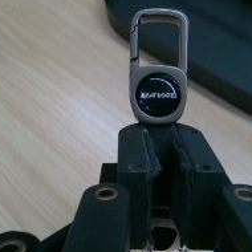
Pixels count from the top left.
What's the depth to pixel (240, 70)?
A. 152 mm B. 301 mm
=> B
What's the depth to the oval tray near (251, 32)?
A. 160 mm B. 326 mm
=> B
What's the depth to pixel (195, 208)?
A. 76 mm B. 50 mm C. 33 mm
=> A
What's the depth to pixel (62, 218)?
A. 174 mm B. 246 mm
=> B
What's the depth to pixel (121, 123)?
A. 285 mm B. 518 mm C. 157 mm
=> A
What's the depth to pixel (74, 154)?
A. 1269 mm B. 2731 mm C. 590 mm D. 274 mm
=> D
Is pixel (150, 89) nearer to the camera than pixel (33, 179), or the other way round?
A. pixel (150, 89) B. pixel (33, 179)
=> A
